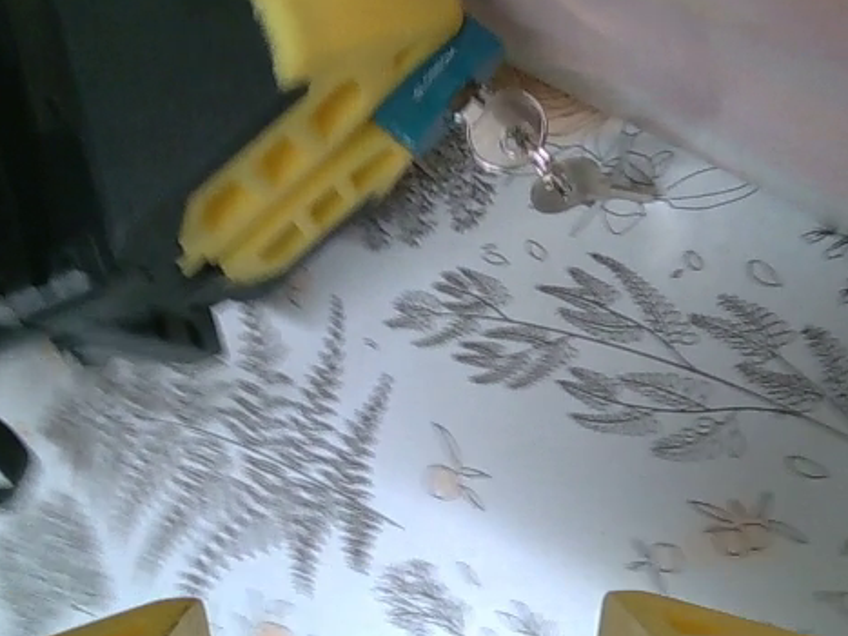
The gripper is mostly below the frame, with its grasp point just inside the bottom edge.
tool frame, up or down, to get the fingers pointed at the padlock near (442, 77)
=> up
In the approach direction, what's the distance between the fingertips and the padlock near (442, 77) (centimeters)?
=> 6.1
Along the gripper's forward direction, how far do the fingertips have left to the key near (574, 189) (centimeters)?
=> 9.0
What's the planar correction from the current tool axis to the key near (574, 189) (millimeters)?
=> right 40 and up 39
